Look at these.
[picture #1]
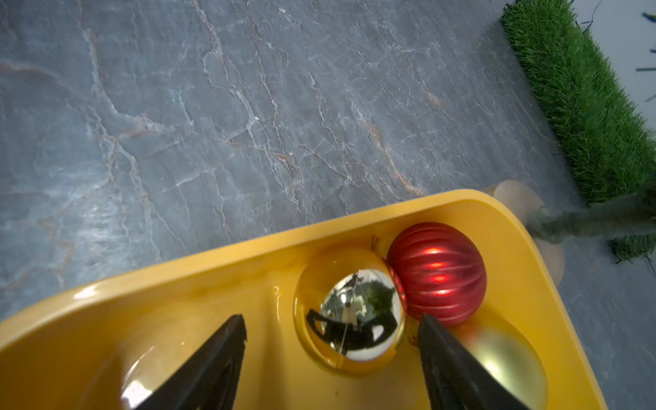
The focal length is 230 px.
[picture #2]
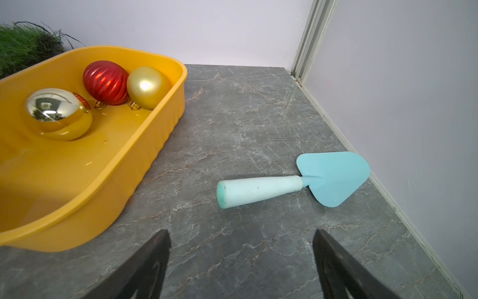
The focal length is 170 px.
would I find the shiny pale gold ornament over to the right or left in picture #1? right
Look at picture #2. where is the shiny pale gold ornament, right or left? left
